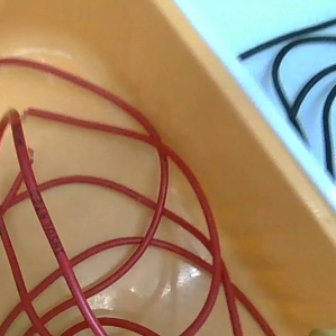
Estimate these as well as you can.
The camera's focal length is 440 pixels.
| estimated depth of the orange bowl at (x=205, y=106) (metres) | 0.16 |
| the spot at (x=55, y=72) observed depth (metres) | 0.19 |
| depth at the spot at (x=283, y=73) (metres) | 0.23 |
| farther item, the spot at (x=316, y=248) vs the spot at (x=92, y=296) | spot at (x=92, y=296) |
| point-to-point distance the spot at (x=92, y=296)–the orange bowl at (x=205, y=106) (metres) | 0.09 |
| greater camera distance (the spot at (x=161, y=10), the spot at (x=86, y=50)) | spot at (x=86, y=50) |
